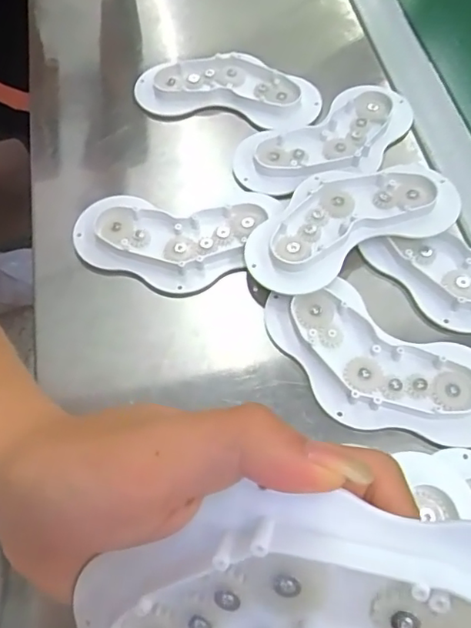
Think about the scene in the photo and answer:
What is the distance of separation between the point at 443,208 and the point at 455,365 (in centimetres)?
10.8

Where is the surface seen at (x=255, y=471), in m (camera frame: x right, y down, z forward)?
(0.005, 0.042, 0.148)

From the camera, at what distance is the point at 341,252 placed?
1.185 ft

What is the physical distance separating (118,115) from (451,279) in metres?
0.288

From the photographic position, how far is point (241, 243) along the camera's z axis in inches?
14.88

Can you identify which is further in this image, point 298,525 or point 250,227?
point 250,227

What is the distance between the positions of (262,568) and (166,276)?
0.242m

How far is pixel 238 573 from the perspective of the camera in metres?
0.164

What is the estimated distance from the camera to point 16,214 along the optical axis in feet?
4.152

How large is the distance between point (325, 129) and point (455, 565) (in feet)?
1.133

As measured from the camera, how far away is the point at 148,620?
177 mm

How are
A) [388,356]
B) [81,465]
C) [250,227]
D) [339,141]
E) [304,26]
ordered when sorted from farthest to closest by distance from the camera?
[304,26], [339,141], [250,227], [388,356], [81,465]

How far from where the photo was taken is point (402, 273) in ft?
1.211

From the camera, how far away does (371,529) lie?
0.497 ft

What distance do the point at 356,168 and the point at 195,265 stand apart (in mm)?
146

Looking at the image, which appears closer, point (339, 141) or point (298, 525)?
point (298, 525)

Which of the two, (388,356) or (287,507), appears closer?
(287,507)

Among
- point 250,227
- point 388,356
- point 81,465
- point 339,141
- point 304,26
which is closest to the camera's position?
point 81,465

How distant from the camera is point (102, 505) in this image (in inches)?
5.78

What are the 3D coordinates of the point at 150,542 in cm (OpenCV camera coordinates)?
(-2.6, 7.0, 17.1)

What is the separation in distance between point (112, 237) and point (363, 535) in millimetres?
285

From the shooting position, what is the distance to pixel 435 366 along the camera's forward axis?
1.098ft

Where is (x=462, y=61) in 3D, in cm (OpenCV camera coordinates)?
(24.9, -27.7, 61.6)
